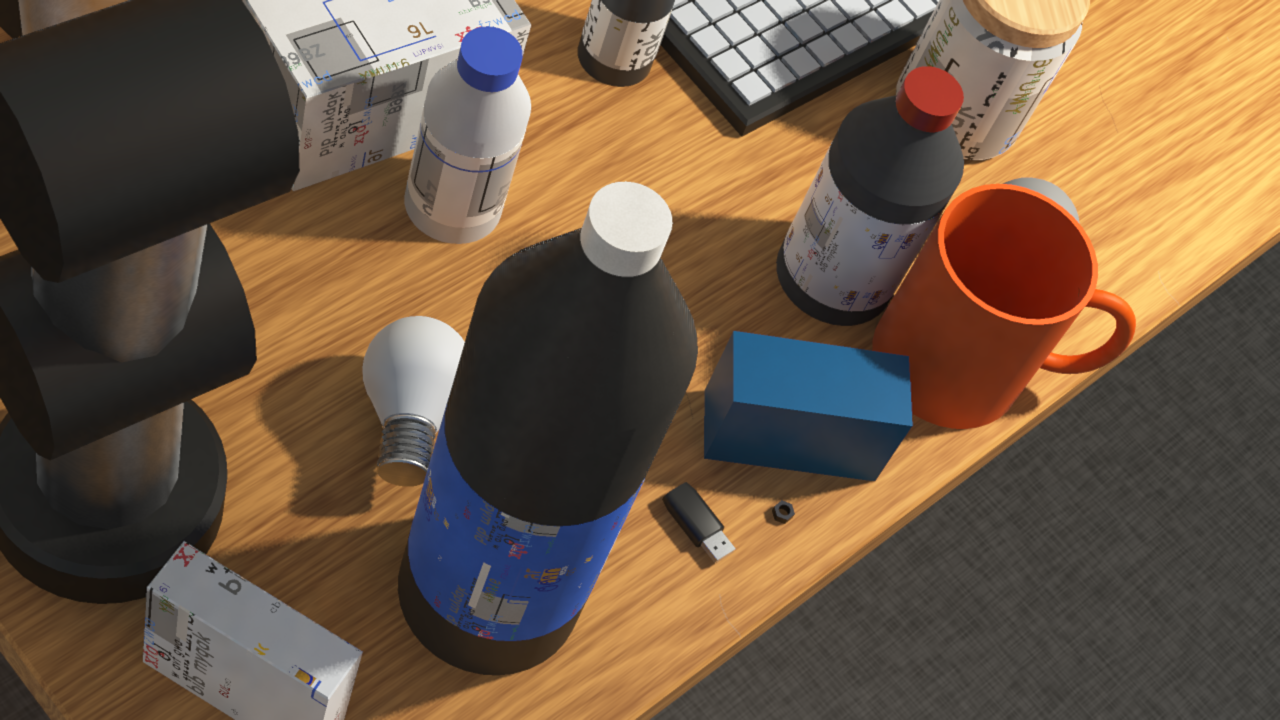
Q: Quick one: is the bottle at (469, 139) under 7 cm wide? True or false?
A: true
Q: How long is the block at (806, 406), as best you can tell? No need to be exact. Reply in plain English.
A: Taking its longest dimension, the block at (806, 406) measures about 11 cm.
